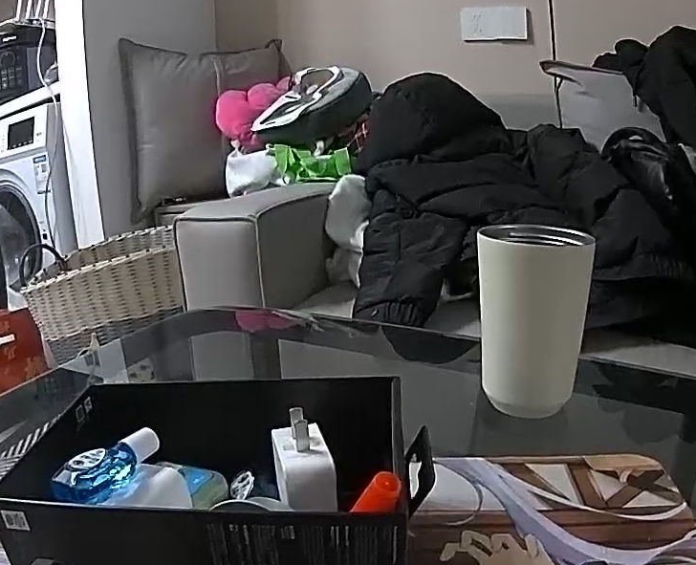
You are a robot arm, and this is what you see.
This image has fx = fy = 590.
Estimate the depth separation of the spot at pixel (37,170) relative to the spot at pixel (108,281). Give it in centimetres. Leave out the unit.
33
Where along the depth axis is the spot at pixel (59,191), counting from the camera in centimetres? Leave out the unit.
148
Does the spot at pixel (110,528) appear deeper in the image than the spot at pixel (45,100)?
no
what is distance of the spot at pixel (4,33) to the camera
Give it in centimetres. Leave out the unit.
162
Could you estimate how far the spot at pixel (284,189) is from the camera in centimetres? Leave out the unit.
115
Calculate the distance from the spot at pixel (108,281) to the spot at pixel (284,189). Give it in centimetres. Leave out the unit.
41
